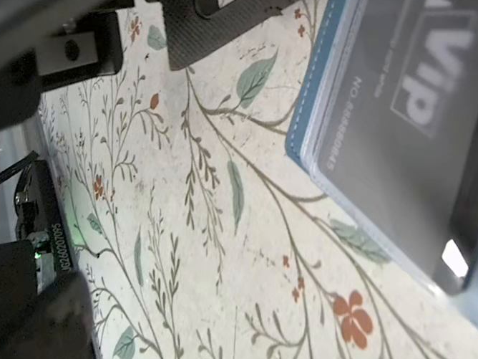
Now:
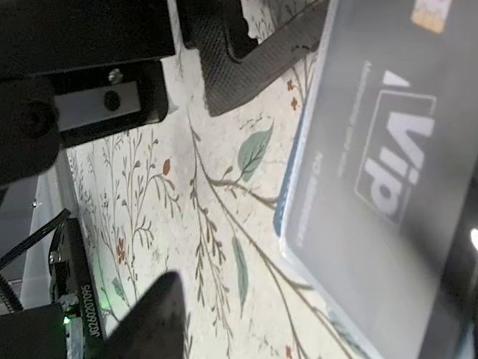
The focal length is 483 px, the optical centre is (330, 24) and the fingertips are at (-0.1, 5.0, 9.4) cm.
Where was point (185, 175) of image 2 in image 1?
[176, 108]
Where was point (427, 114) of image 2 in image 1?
[467, 28]
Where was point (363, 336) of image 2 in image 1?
[384, 237]
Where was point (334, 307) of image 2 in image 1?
[357, 214]
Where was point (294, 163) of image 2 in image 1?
[319, 88]
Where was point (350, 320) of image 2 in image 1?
[373, 224]
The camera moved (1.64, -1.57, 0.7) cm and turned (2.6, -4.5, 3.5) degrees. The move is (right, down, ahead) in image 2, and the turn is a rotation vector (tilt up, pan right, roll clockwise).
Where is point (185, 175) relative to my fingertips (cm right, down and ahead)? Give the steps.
Match in image 1: (176, 108)
Lens distortion: small, but non-square pixels can throw off triangulation
Depth by eye ≈ 24.3 cm
Right of the camera ≈ -7.3 cm
Down from the camera ≈ 7.1 cm
Offset = (right, down, depth) − fingertips = (-7.3, 7.1, 24.3) − (-0.1, 5.0, 9.4) = (-7.2, 2.1, 14.9) cm
Between the fingers? no
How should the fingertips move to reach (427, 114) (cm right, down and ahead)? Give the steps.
Match in image 1: (467, 28)
Lens distortion: small, but non-square pixels can throw off triangulation
Depth by eye ≈ 10.5 cm
Right of the camera ≈ 2.1 cm
Down from the camera ≈ 1.8 cm
Offset = (right, down, depth) − fingertips = (2.1, 1.8, 10.5) − (-0.1, 5.0, 9.4) = (2.2, -3.2, 1.1) cm
Between the fingers? no
